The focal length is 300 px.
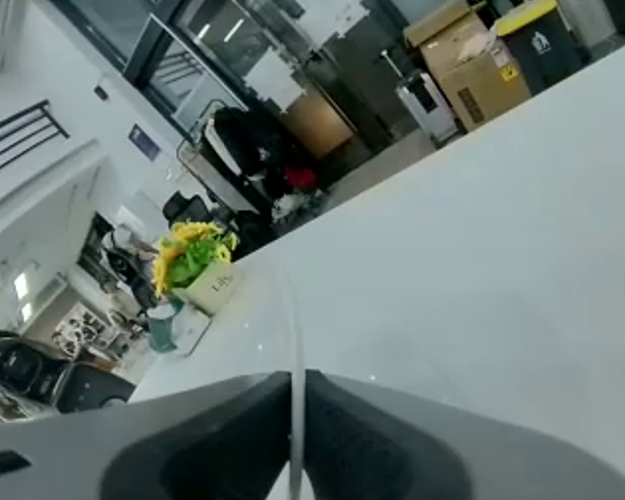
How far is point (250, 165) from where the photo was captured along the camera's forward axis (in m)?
2.720

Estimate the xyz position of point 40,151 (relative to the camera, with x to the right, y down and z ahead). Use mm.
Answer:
(-3653, -1257, 3037)

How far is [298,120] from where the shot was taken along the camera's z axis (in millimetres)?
2940

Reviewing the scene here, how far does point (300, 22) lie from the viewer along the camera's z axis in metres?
2.270

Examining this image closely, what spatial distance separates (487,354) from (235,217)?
137.78 inches

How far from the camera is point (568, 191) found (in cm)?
20.1

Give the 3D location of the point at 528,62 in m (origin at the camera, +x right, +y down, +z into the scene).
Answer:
(1.276, -1.066, 1.338)

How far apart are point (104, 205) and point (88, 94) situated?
75.82 inches

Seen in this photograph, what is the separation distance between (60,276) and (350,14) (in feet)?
21.930

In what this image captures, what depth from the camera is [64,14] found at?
2.513m

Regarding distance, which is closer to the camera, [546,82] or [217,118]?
[546,82]

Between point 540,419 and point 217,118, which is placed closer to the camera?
point 540,419

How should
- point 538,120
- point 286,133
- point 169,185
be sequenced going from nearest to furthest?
1. point 538,120
2. point 286,133
3. point 169,185

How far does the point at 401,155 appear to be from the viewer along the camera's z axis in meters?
2.518

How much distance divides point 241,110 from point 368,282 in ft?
9.574

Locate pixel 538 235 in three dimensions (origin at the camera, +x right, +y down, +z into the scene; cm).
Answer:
(17.5, -0.9, 20.1)

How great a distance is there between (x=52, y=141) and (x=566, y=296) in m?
5.061

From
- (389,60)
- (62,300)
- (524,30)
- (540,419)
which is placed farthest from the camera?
(62,300)

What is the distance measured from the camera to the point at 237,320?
19.78 inches

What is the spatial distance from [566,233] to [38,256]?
19.794ft

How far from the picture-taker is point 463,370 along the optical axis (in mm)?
181

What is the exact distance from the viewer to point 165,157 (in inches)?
129.54

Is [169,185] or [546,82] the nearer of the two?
[546,82]
